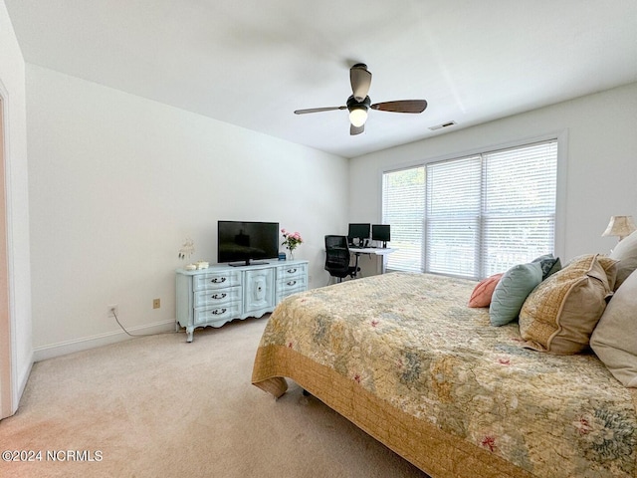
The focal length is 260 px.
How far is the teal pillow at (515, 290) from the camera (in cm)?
138.3
